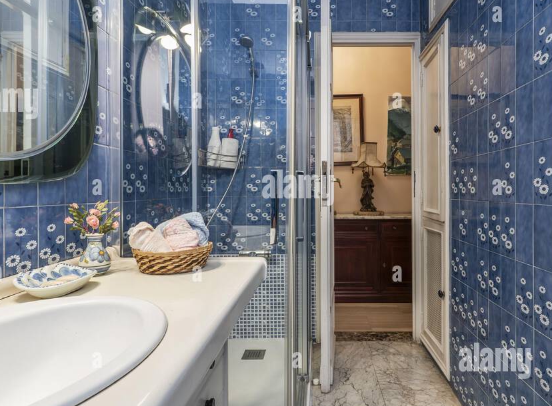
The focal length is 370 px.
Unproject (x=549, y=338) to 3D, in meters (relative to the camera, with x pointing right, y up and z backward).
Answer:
(0.86, -0.42, -1.07)

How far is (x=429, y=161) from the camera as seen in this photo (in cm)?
245

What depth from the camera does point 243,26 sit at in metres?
1.50

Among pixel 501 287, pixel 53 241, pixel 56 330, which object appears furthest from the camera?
pixel 501 287

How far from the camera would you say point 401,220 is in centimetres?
331

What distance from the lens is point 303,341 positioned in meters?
1.82

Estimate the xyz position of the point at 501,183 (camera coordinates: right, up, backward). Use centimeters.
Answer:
(90, 8, -140)

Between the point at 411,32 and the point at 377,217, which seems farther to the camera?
the point at 377,217

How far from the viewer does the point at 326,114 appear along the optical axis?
1957 mm

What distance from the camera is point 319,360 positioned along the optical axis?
2.39m

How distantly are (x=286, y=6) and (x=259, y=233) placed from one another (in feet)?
2.90

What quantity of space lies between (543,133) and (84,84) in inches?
56.8

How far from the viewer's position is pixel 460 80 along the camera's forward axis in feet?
6.23

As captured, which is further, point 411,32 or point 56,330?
point 411,32

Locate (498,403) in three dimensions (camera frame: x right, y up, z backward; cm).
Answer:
(90, -82, -140)

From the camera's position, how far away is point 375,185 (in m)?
3.86

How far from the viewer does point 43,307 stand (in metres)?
0.70

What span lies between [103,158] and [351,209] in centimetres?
293

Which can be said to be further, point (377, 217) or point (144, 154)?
point (377, 217)

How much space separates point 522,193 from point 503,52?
0.57m

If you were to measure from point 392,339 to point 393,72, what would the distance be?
105 inches

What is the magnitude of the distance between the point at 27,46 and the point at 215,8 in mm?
756

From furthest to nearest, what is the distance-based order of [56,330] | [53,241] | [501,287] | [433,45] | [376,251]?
[376,251], [433,45], [501,287], [53,241], [56,330]
